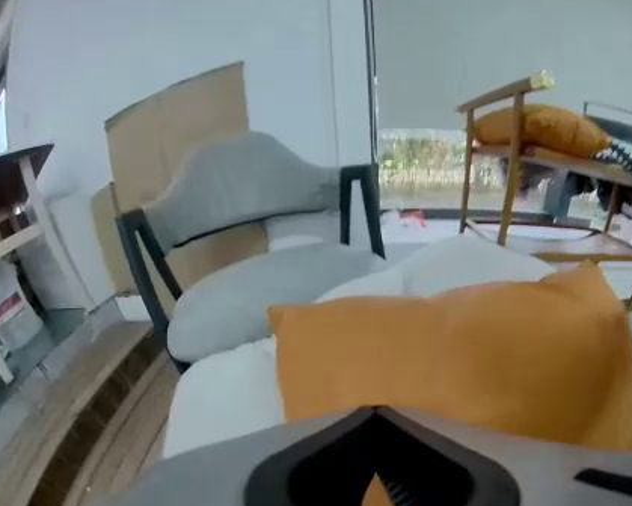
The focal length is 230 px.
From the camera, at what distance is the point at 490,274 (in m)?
0.321

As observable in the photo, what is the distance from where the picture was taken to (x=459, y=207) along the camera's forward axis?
0.880 m

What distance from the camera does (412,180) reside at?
2.935 feet

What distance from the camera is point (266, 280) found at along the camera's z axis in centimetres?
45.5

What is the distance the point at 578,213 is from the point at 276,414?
1447 millimetres

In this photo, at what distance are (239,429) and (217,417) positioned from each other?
3.1 centimetres

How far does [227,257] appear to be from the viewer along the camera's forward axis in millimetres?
807

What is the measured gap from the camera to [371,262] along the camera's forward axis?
0.461 metres

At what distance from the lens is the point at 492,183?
32.41 inches

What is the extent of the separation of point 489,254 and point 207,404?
507 millimetres

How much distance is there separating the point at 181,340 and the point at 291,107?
64.9 cm

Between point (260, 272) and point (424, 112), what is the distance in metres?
0.790

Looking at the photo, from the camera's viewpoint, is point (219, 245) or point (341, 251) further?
point (219, 245)

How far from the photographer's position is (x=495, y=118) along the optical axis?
0.412m

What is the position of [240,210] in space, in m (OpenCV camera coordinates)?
(-0.217, -0.123, 0.676)

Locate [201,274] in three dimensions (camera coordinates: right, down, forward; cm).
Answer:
(-42.6, 6.6, 83.8)

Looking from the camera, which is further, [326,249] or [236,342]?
[326,249]

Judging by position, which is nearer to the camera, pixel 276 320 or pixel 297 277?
pixel 276 320

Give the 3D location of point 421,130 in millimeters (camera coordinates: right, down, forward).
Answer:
(366, -474, 765)

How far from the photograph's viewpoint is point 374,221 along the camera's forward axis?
50.8 centimetres

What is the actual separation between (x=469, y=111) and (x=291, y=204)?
21.90 inches

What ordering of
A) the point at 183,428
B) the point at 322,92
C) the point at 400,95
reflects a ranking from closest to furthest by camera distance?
the point at 183,428 → the point at 322,92 → the point at 400,95

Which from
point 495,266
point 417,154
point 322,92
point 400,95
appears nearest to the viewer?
point 495,266
